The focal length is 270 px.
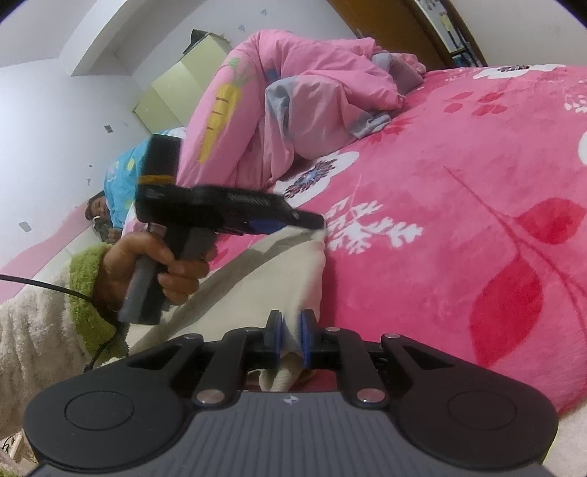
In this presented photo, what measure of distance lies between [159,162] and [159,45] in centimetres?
313.8

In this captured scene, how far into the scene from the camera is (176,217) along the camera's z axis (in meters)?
0.24

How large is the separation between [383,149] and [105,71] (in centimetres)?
312.7

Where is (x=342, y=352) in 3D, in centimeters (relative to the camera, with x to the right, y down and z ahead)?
(1.6, 3.1, 7.9)

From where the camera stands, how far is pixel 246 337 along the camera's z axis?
0.292 feet

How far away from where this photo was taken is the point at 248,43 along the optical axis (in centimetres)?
70.5

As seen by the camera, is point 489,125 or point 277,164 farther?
point 277,164

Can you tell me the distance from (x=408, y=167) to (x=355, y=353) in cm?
30.5

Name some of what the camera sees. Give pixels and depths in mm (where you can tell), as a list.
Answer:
- beige garment [257, 279]
- bed [459, 228]: 172 mm
- crumpled pink quilt [301, 92]: 544 mm

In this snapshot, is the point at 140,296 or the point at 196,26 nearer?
the point at 140,296

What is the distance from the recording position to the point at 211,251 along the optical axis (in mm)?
271

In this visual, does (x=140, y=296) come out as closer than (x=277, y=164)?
Yes

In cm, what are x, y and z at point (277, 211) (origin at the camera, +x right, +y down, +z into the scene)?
(-1.2, -3.6, 24.4)

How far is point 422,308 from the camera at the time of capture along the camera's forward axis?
142 millimetres

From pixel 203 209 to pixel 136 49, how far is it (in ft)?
11.06

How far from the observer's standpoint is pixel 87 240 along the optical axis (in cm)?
128.0

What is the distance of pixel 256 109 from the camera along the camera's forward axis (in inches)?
27.35

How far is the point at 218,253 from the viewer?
593 millimetres
